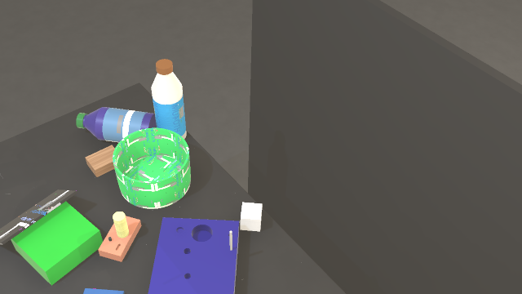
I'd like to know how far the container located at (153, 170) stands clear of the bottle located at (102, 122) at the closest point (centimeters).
0.6
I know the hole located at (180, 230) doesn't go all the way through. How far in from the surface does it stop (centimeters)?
0.4
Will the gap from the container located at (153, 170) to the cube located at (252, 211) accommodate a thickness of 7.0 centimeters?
Yes.
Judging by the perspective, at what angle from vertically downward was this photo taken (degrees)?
44
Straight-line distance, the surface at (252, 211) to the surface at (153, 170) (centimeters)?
22.3
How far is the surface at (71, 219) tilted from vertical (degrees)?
90
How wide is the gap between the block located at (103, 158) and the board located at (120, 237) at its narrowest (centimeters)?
11.5
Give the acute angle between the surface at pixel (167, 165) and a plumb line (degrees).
90
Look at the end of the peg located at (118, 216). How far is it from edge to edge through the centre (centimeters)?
2.0
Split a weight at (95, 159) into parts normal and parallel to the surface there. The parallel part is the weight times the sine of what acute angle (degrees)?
0
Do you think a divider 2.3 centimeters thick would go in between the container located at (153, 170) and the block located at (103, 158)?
No.
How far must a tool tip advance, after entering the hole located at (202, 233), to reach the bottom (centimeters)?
1.7
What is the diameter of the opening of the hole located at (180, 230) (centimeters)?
1.2
